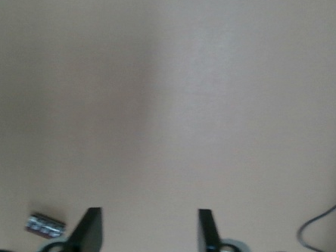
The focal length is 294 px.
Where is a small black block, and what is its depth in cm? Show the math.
Pixel: (46, 223)
Edge pixels: (27, 219), (63, 233)
Apparent size = sqrt((63 - 27)^2 + (233 - 219)^2) = 39 px
True size ≈ 6.5 cm
Depth = focal length * true size / apparent size = 294 * 6.5 / 39 = 49.0 cm
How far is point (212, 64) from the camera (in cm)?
47.7
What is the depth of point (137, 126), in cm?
49.4
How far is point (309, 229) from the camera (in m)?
0.53
